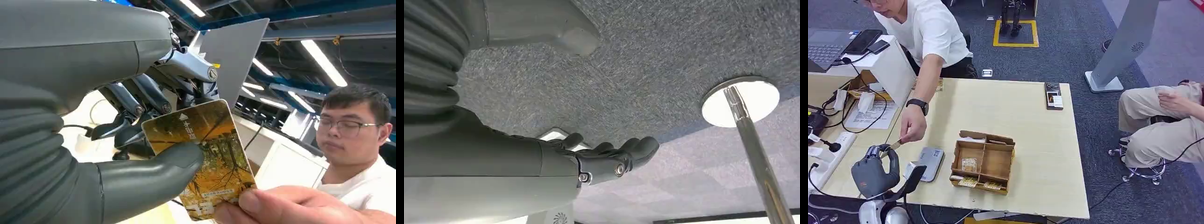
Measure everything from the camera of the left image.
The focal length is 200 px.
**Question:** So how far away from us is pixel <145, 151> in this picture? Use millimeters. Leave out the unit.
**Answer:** 565

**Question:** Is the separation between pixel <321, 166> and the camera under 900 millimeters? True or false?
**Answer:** True.

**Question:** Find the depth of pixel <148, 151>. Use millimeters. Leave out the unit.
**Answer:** 563

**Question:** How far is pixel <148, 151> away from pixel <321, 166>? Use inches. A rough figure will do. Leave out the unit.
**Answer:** 17

